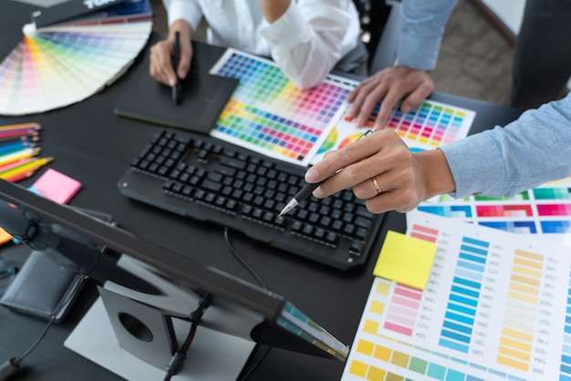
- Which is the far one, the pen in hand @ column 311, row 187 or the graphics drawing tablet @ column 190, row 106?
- The graphics drawing tablet.
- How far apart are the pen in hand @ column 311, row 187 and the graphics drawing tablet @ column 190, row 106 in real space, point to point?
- Approximately 35.7 cm.
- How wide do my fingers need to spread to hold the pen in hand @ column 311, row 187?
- Approximately 1.1 cm.
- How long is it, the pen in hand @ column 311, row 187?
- Approximately 15.8 cm.
